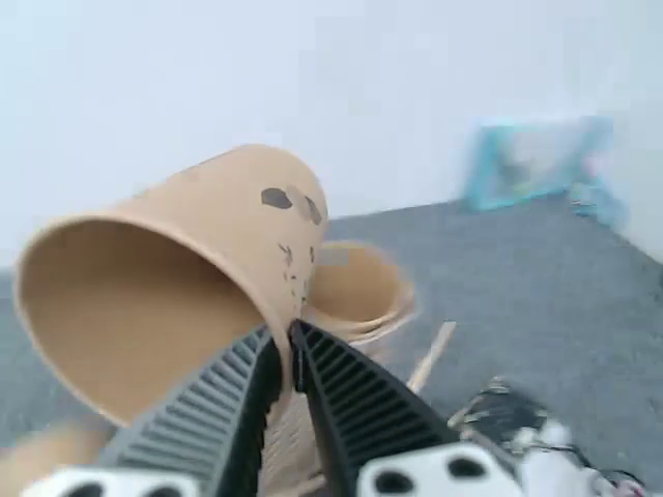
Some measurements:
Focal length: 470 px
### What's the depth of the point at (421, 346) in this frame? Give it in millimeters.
About 425 millimeters.

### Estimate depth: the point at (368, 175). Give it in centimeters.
About 61.9 centimeters.

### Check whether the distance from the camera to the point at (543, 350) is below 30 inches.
Yes.

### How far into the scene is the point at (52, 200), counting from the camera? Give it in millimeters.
About 468 millimeters.

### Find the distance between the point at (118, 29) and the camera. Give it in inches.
About 15.6 inches.

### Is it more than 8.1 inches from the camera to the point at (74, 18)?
Yes.

